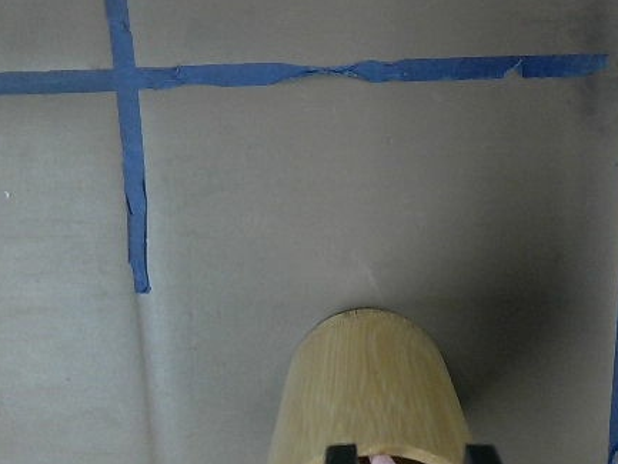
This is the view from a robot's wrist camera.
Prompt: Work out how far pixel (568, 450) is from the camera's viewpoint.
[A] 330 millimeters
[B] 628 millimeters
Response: [A]

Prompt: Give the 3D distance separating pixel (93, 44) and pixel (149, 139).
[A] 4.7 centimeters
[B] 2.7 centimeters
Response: [A]

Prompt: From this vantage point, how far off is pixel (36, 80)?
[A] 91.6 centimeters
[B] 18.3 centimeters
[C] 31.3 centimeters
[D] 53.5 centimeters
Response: [C]

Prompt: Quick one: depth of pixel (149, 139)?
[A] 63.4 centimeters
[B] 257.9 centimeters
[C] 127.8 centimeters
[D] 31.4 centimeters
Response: [D]

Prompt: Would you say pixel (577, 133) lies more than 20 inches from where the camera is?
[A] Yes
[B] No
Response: [B]

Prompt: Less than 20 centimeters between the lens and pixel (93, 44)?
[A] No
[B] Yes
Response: [A]

